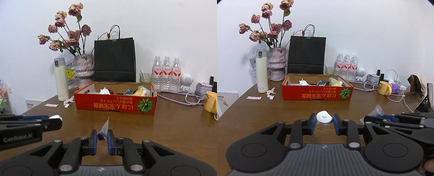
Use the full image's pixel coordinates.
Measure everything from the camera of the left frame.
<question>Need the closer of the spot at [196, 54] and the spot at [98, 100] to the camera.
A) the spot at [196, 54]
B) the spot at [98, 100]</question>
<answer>B</answer>
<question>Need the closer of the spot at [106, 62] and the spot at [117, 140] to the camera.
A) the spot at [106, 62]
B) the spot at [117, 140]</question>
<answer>B</answer>
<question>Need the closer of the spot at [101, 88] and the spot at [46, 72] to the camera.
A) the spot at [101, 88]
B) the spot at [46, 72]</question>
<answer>A</answer>
